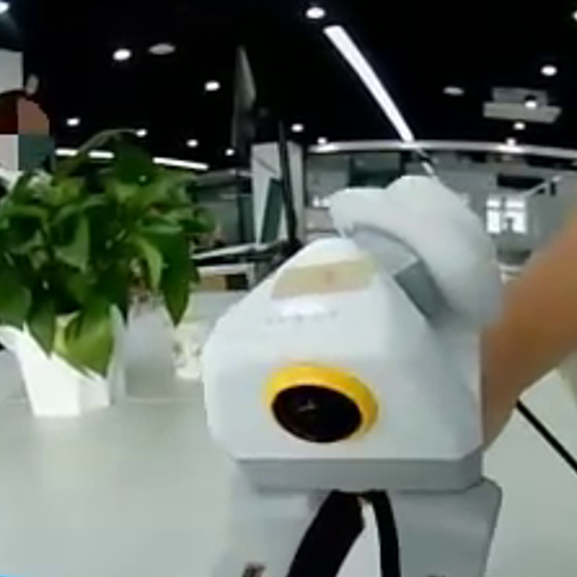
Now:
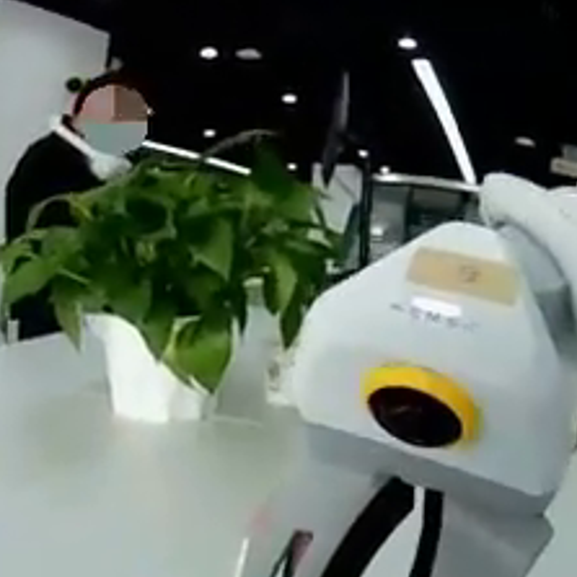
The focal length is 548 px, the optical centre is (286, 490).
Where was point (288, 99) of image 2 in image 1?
[211, 87]
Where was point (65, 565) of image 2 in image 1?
out of view
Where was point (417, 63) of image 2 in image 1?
[330, 30]
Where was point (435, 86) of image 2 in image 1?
[353, 50]
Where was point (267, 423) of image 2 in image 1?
[178, 397]
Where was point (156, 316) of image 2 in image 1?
[38, 318]
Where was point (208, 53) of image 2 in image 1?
[121, 54]
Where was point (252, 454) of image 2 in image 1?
[149, 427]
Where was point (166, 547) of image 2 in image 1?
[54, 517]
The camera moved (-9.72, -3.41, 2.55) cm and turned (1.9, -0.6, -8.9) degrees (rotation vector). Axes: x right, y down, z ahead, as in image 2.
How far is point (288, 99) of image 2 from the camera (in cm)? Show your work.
In image 1: (211, 87)
Lens distortion: too large to triangulate
Estimated depth ≈ 409.9 cm
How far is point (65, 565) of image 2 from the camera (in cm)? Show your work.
In image 1: out of view, so can't triangulate
Estimated depth ≈ 35.2 cm
